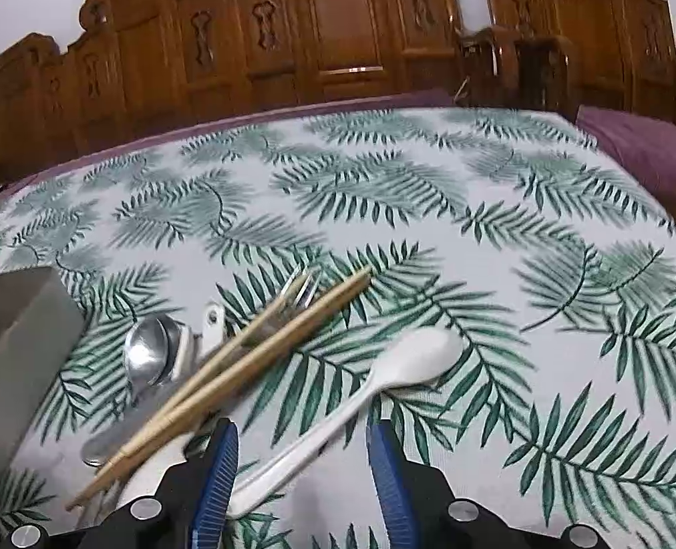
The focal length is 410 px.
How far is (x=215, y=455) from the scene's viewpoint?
9.6 cm

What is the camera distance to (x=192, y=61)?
1215mm

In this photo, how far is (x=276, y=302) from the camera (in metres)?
0.25

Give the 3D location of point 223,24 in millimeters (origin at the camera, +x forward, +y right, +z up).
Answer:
(1156, -355, 851)

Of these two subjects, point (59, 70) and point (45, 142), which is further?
point (45, 142)

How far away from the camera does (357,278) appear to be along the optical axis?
268 millimetres

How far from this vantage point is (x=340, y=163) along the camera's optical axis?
460 millimetres

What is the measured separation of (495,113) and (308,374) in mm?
555

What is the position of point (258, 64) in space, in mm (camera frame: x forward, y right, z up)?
(1201, -242, 692)

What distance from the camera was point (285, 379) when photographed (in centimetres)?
21.6

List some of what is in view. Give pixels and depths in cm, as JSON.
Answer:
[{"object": "long white plastic spoon", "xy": [411, 358], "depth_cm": 19.9}]

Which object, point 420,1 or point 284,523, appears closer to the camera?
point 284,523

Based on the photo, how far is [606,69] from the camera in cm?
101.4

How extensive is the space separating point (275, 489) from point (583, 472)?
14.3cm

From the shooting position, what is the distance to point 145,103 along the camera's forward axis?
128.2cm

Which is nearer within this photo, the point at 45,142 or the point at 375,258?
the point at 375,258

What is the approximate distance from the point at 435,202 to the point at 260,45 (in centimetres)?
111.6

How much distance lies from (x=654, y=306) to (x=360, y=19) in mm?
1208
